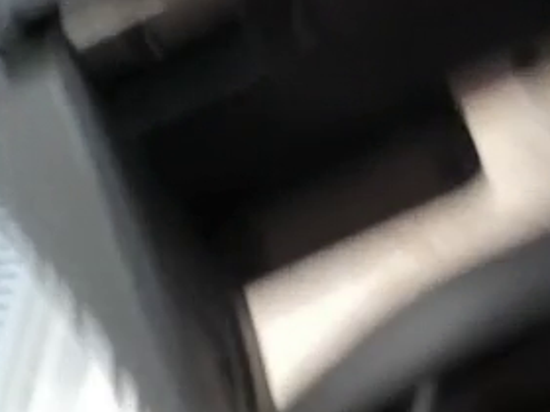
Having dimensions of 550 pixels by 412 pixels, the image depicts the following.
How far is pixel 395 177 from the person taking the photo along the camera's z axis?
0.562ft

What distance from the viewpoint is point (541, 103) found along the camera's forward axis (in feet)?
1.795

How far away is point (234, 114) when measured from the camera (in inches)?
6.31

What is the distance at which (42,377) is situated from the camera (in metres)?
0.506

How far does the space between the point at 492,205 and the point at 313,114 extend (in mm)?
362

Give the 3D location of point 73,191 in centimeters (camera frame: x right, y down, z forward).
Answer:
(-2.5, -0.2, 12.3)

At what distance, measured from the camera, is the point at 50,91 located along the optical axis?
0.423 ft

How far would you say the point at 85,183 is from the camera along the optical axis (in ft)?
0.402

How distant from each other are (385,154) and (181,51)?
0.039m

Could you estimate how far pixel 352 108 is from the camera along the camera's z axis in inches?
6.40

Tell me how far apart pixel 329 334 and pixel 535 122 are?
169 millimetres

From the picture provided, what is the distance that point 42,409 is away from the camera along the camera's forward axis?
493 mm

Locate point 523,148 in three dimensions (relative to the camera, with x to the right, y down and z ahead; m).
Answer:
(0.133, -0.031, 0.528)

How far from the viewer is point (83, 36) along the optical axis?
14.9 cm

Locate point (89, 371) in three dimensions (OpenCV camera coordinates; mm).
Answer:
(-94, 84, 501)
